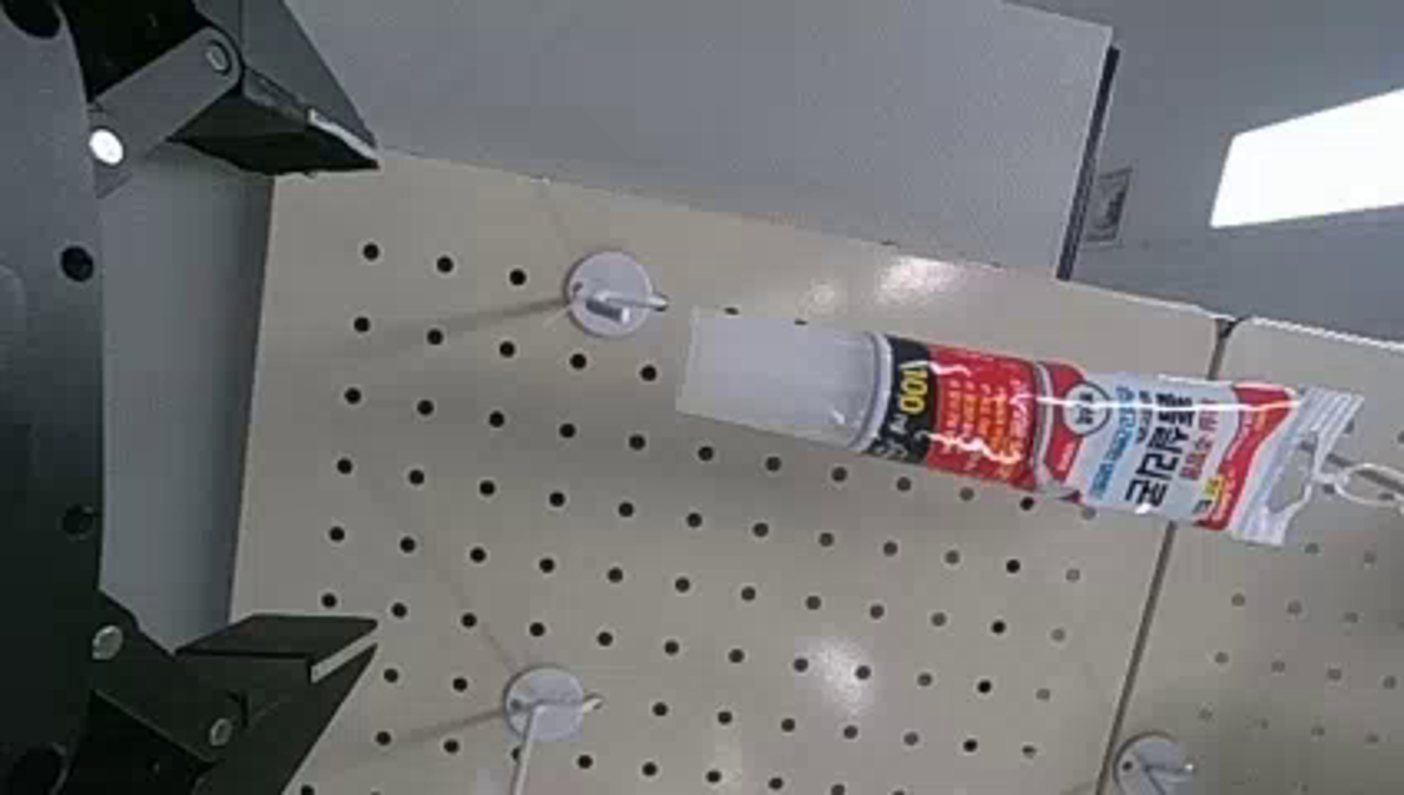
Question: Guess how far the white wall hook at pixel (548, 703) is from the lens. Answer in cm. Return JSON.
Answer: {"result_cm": 30.8}

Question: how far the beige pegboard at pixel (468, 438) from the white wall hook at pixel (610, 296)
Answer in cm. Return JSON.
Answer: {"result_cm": 8.3}

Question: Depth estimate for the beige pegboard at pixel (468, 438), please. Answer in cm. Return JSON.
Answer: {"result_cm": 29.5}

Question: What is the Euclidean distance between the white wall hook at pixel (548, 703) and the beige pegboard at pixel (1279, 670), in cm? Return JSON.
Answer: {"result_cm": 34.2}

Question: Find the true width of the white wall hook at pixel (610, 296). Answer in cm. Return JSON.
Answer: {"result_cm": 3.5}

